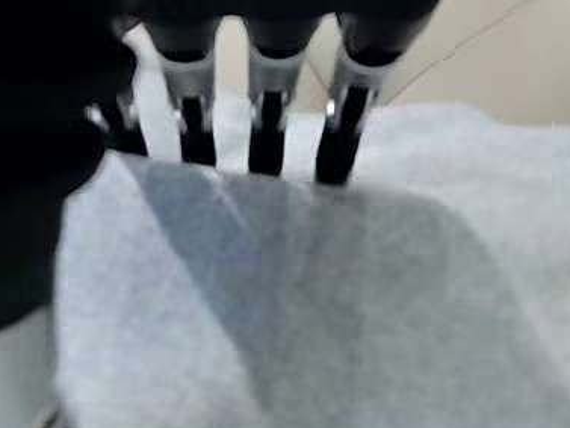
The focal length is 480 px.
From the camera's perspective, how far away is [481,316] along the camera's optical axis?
134 mm

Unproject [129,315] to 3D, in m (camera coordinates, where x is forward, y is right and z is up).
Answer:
(0.113, -0.038, -0.025)

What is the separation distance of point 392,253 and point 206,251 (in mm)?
52

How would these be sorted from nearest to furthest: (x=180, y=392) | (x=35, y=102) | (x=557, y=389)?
(x=35, y=102) < (x=180, y=392) < (x=557, y=389)

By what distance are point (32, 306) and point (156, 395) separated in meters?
0.053

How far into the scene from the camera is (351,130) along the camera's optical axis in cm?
12.7

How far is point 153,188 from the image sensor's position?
0.423 feet

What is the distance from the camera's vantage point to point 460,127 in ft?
0.618

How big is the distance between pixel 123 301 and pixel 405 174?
0.096 meters

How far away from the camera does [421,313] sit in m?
0.130

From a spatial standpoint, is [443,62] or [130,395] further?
[443,62]

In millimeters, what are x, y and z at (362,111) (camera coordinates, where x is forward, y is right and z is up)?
(122, 19, 25)

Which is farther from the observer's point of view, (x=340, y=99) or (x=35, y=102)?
(x=340, y=99)

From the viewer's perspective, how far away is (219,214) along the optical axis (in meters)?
0.130

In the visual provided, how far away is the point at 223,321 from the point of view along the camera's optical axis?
11.8 cm

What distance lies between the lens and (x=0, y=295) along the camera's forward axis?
57 mm

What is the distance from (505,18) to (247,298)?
37.2cm

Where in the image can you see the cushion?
[383,368]
